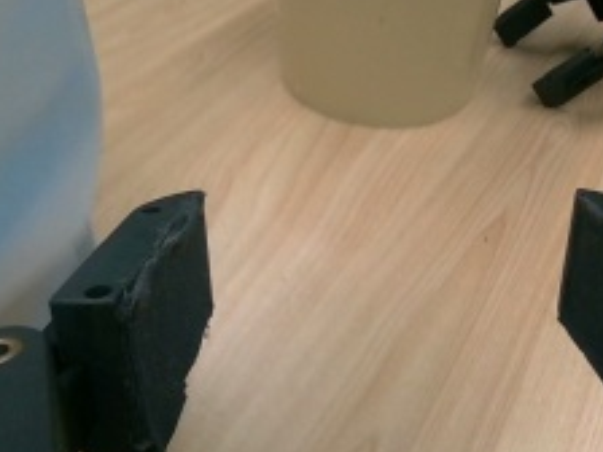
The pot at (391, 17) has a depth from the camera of 30.9 cm.
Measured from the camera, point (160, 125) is 36.0 cm away.
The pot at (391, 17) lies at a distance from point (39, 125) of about 22.2 cm.
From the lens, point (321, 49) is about 33.9 cm away.
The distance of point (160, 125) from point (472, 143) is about 18.8 cm.
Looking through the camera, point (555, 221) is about 30.3 cm away.
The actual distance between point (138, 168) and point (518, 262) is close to 20.9 cm.
